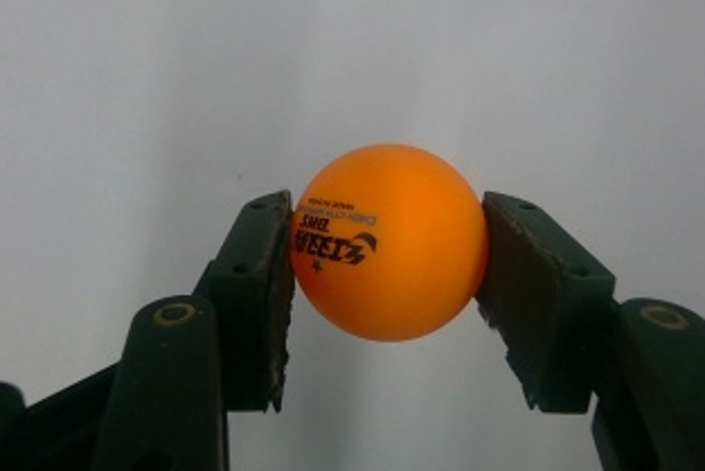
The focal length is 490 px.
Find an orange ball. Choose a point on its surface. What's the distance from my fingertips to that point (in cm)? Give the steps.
Where the fingertips would meet: at (386, 233), depth ≈ 11.4 cm
Orange ball: at (388, 228), depth ≈ 7.5 cm
Ahead = object depth - fingertip depth = 7.5 - 11.4 = -3.9 cm
Right of the fingertips ≈ -0.3 cm
Down from the fingertips ≈ -0.3 cm
Distance = sqrt(ahead^2 + right^2 + down^2) = sqrt((-3.9)^2 + (-0.3)^2 + (-0.3)^2) = 3.9 cm
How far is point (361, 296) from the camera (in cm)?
7.6
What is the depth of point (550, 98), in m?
0.202
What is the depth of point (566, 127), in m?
0.200
